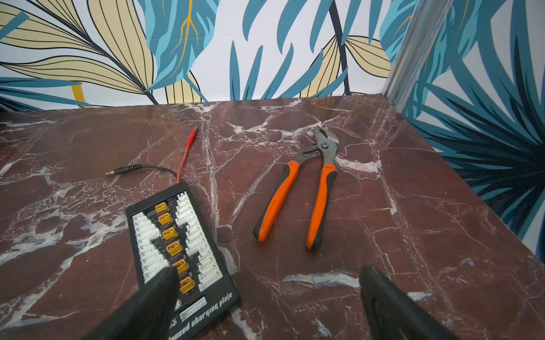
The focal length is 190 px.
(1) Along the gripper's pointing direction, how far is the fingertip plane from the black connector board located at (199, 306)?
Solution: About 1 inch.
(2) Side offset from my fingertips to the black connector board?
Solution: 2 inches left or so.
